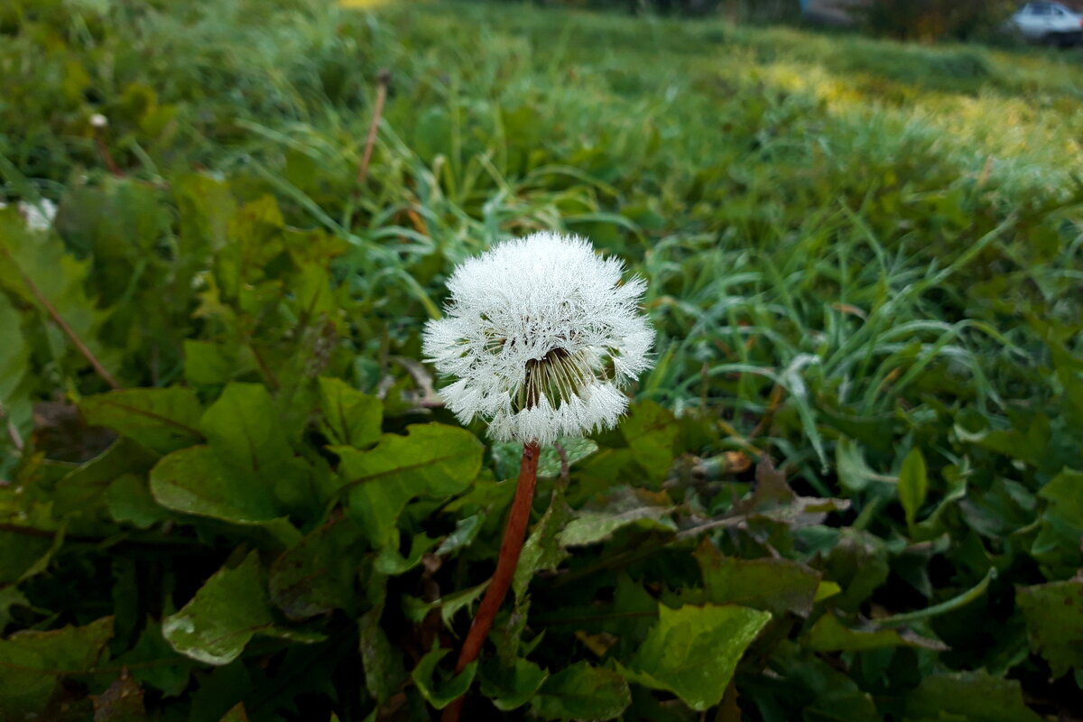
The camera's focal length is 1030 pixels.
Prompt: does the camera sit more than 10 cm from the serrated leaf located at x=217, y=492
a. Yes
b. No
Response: a

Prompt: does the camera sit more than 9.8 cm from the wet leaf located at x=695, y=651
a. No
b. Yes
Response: b

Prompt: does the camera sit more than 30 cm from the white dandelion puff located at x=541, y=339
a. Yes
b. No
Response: b

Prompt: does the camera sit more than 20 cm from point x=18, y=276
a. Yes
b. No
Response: a

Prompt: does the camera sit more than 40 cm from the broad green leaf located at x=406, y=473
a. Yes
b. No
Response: b

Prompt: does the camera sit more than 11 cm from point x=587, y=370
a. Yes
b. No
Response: a

